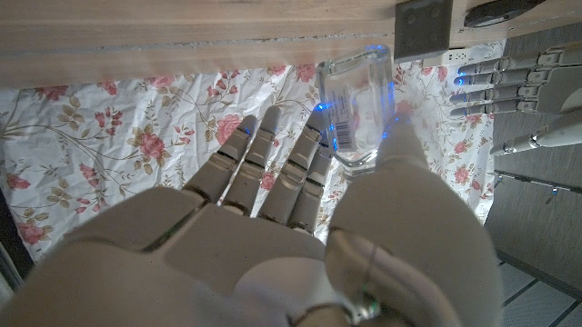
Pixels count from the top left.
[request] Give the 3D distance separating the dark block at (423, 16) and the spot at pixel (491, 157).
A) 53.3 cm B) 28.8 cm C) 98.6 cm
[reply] C
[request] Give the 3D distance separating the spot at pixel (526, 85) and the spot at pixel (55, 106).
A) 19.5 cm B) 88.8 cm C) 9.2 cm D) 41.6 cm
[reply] B
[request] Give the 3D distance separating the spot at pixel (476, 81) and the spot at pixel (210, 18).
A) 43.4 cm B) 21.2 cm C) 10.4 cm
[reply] A
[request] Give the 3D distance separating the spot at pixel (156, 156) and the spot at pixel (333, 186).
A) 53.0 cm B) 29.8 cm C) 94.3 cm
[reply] A
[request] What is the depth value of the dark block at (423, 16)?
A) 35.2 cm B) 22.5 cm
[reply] B
